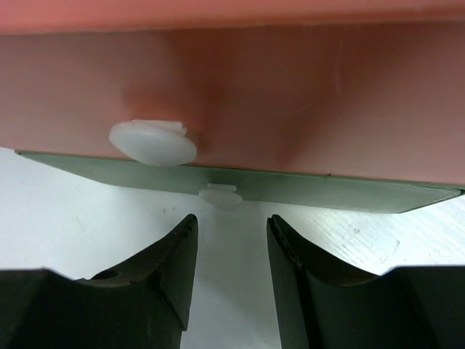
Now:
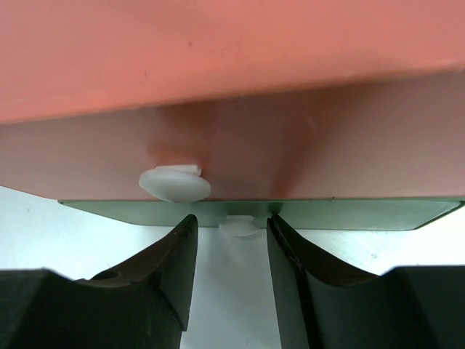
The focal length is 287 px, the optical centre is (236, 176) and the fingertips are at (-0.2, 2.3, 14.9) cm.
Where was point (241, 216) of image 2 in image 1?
[223, 186]
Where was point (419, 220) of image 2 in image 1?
[409, 205]
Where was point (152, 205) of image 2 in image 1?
[126, 165]
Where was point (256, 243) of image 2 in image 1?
[238, 216]
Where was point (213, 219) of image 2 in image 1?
[193, 186]
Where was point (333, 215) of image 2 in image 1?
[324, 193]
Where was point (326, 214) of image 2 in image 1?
[317, 191]
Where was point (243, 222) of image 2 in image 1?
[226, 192]
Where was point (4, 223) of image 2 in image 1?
out of view
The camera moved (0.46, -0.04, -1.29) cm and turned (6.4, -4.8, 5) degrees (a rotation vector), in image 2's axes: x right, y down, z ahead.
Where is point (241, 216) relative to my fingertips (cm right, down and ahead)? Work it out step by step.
Match in image 1: (223, 186)
Lens distortion: small
Without the rotation = (223, 186) rotated by (-6.4, 4.8, -5) degrees = (249, 218)
Parallax in x = 249 - 241 = 8 px, too small to triangulate
Depth ~ 15.0 cm
Right of the camera = (x - centre x) * depth / focal length = (241 - 236) * 15.0 / 287 = 0.3 cm
Down from the camera = (y - centre y) * depth / focal length = (216 - 176) * 15.0 / 287 = 2.1 cm
Offset = (right, down, depth) - fingertips = (0.3, 2.1, 15.0) - (-0.2, 2.3, 14.9) = (0.5, -0.2, 0.1) cm
If I closed now, would that point be between the fingertips? yes
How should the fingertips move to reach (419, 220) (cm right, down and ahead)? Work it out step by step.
Match in image 1: (409, 205)
Lens distortion: small
Without the rotation = (409, 205) rotated by (-6.4, 4.8, -5) degrees = (450, 223)
Parallax in x = 450 - 419 = 31 px
Pixels from centre = 450 - 236 = 214 px
Depth = (focal length * move right - pixels from centre * move ahead) / parallax = (287 * 0.46 - 214 * (-1.29)) / 31 = (132.02 - (-276.06)) / 31 = 408.08 / 31 = 13.2 cm
Right of the camera ~ 8.6 cm
Down from the camera ~ 2.1 cm
Offset = (right, down, depth) - fingertips = (8.6, 2.1, 13.2) - (-0.2, 2.3, 14.9) = (8.8, -0.2, -1.7) cm
If I closed now, would that point be between the fingertips? no
